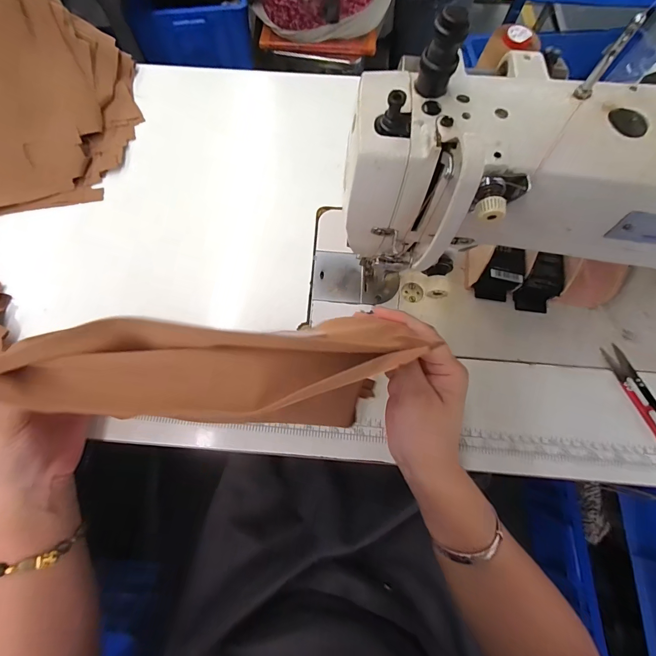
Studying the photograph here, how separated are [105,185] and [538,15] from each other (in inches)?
79.13

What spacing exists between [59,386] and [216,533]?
271mm

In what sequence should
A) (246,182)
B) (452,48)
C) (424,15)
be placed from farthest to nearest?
(424,15) → (246,182) → (452,48)

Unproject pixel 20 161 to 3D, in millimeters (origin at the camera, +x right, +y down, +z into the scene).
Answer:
(-378, -205, 394)

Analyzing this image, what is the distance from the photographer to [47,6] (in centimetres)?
39.7

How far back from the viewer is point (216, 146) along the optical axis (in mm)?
481

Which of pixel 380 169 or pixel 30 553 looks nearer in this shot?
pixel 380 169

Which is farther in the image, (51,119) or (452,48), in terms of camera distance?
(51,119)

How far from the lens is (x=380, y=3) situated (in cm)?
89.8

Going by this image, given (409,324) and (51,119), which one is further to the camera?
(51,119)

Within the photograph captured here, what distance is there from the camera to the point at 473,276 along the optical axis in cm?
39.8

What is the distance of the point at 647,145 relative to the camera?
0.641 ft

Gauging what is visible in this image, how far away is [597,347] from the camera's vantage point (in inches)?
15.46

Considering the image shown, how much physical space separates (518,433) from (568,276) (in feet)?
0.566

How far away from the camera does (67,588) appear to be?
0.307 meters

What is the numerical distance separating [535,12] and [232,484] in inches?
87.02

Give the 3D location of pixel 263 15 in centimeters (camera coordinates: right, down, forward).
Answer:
(-17.4, -83.2, 86.6)

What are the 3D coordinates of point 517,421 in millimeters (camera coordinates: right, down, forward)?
(192, 93, 372)

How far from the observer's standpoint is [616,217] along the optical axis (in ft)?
0.715

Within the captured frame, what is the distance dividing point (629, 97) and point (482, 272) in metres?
0.191

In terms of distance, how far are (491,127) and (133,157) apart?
447 millimetres

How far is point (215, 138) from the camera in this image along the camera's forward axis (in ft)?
1.587

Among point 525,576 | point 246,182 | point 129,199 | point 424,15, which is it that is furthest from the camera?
point 424,15
